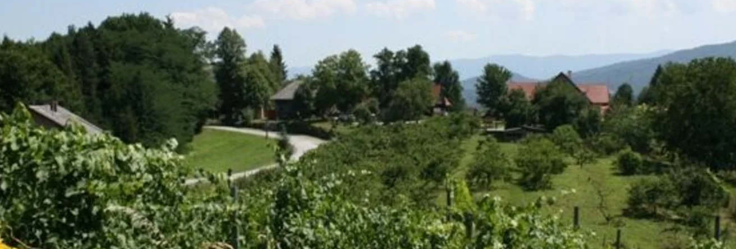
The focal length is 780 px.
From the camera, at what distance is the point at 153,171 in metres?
4.97

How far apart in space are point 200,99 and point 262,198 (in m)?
43.9

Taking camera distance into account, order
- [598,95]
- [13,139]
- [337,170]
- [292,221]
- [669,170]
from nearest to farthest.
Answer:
[13,139]
[292,221]
[337,170]
[669,170]
[598,95]

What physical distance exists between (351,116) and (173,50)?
15278 millimetres

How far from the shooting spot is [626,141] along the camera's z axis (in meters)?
40.8

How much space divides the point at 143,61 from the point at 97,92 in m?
3.16

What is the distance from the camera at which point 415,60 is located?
62.5 meters

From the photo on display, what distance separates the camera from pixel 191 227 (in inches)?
206

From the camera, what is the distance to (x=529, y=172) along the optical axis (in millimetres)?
27373

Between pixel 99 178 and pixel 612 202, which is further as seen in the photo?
pixel 612 202

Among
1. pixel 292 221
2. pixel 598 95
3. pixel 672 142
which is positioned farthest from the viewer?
pixel 598 95

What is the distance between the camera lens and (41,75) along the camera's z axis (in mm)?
36586

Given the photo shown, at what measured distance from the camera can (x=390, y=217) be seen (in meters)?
7.12

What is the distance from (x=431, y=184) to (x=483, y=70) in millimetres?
45968

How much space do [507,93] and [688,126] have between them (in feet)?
89.8

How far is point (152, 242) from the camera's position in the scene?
4.79 metres

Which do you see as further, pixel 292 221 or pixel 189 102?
pixel 189 102

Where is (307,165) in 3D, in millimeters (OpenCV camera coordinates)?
(-547, 373, 7063)

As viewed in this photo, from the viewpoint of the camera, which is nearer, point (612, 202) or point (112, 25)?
point (612, 202)

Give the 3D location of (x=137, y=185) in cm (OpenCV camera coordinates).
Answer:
(-138, 37, 466)

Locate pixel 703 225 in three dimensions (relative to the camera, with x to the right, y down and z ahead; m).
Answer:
(8.87, 2.66, 20.88)

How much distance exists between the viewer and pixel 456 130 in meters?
43.3

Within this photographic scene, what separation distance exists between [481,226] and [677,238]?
1530 cm
